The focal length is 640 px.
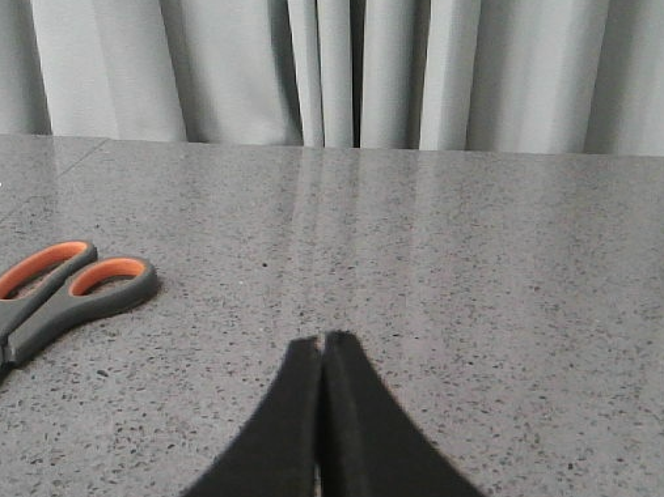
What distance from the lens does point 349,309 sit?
13.18 inches

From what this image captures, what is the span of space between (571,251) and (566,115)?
0.245 m

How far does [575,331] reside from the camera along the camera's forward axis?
12.64 inches

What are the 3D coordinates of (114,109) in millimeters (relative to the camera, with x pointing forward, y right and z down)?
(608, -208, -134)

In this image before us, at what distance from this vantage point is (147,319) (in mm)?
322

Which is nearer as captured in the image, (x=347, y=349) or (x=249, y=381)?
(x=347, y=349)

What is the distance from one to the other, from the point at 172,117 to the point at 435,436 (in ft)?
1.532

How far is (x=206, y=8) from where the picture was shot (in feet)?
1.977

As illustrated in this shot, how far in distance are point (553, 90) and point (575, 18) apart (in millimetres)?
66

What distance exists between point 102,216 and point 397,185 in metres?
0.224

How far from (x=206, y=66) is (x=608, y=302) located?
442mm

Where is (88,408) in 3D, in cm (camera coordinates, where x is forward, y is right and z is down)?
(26.3, -9.8, 6.4)

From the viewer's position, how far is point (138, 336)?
12.16 inches

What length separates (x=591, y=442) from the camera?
0.823 feet

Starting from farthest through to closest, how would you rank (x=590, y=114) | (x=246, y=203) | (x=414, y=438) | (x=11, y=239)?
(x=590, y=114)
(x=246, y=203)
(x=11, y=239)
(x=414, y=438)

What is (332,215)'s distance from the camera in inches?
17.85

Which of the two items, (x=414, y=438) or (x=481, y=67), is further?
(x=481, y=67)

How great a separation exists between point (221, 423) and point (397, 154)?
14.97 inches

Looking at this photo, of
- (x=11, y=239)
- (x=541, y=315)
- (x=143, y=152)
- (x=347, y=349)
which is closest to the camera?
(x=347, y=349)

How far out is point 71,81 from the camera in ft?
1.981

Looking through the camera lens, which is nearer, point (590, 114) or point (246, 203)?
point (246, 203)

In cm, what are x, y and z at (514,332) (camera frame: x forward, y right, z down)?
(31.9, 8.9, 4.1)

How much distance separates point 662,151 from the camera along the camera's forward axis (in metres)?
0.610
